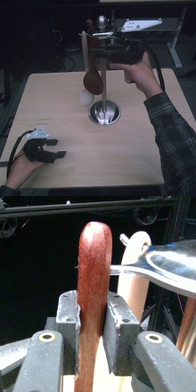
Work out how far the metal rail at (28, 209) is from the camera's viewpoint. Measure in millimetres. A rough figure will do. Answer in JSON.

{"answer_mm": 841}

If you stretched a string from the surface at (177, 332) straight to the metal rail at (28, 209), how long would it be (millimetres)? A rough figure will do. Answer in JSON.

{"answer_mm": 1320}

Please give distance of the surface at (101, 329) from the surface at (53, 315). Measure in millimetres. A rough figure will do. Answer in JSON.

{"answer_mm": 1154}

Of the surface at (113, 308) and the surface at (53, 315), which sits deeper in the scene? Answer in JSON.

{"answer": "surface at (53, 315)"}

The surface at (101, 329) nearer to the lens than the surface at (177, 332)? Answer in JSON.

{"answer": true}

